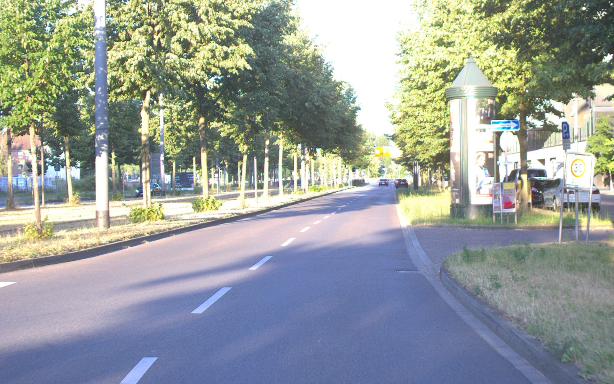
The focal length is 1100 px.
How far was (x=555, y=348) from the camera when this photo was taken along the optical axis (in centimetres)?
845

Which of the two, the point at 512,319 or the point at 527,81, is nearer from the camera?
the point at 512,319

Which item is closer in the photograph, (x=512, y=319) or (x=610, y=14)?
(x=512, y=319)

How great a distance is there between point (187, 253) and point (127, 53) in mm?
10815

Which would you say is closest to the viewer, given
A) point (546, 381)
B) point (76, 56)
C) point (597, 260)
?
point (546, 381)

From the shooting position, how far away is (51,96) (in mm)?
22534

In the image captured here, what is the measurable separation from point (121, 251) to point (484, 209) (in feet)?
55.0

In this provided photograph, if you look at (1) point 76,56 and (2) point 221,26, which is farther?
(2) point 221,26

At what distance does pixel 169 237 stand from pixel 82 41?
6255 mm

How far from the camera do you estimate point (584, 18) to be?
23.3 m

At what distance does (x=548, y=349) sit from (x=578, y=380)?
3.87 ft

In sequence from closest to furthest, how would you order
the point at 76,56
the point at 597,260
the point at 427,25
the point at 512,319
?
the point at 512,319 < the point at 597,260 < the point at 76,56 < the point at 427,25

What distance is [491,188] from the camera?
3571 centimetres

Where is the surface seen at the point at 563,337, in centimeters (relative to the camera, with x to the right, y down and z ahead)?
(209, 120, 887)

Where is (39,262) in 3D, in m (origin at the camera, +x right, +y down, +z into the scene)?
(-4.28, 1.19, 17.68)

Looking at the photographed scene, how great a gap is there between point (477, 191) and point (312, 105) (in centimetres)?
2822

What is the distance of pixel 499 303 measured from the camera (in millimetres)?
11765

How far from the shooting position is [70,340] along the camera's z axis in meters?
10.1

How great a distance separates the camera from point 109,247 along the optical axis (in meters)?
21.2

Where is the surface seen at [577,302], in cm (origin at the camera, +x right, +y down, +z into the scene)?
(283, 118, 1138)

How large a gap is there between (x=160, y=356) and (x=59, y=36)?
14.9m

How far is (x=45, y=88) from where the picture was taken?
73.5 feet

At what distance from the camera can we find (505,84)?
38.6m
